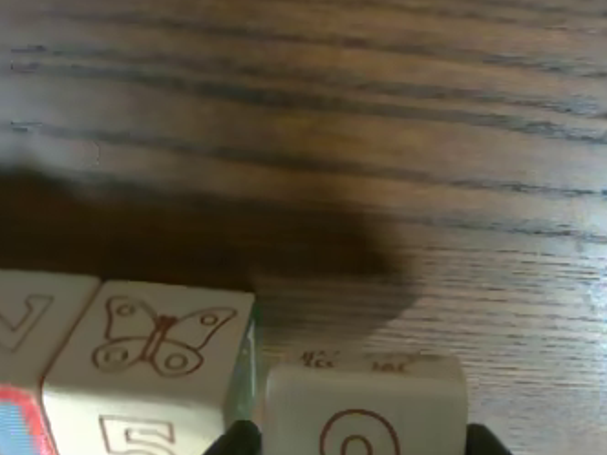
Given pixel (258, 311) and pixel (543, 176), return the one farther from the camera.
Pixel (258, 311).

Tell me how far into the scene pixel (503, 353) sits, measured from the camera. A rough figure will do. Say it as you would aloud.
One hundred twenty-six millimetres.

In the actual world, pixel (92, 439) is how far from pixel (154, 344)? A rough figure will do. Say it as you would aloud.
Eighteen millimetres.

What is the depth value of pixel (278, 64)? A rough figure will do. Say it as you would aloud.
Ninety-eight millimetres.

Pixel (278, 64) to pixel (503, 353), how far? A rough figure will do. Say it as you would aloud.
Seventy-seven millimetres.

